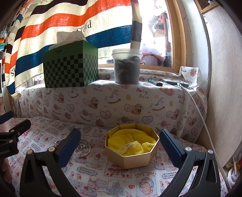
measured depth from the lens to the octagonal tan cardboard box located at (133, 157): 14.2 centimetres
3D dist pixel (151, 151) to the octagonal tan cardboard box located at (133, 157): 3.4 centimetres
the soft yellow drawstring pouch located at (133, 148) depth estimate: 15.5 centimetres
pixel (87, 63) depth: 24.0 centimetres
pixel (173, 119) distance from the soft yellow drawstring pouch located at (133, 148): 18.6 centimetres
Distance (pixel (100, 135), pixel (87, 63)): 21.4 centimetres
